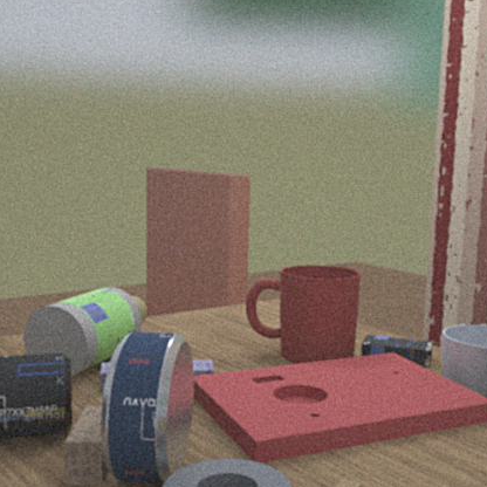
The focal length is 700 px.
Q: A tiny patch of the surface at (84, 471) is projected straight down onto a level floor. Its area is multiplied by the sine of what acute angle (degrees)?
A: 0
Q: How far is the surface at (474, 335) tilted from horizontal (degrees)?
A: 89
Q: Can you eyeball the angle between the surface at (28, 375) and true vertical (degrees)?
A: 48
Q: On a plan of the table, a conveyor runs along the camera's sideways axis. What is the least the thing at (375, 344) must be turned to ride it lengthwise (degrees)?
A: 19
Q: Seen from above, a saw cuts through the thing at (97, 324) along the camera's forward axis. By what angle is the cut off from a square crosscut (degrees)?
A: 68
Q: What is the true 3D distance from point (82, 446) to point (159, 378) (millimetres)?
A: 67
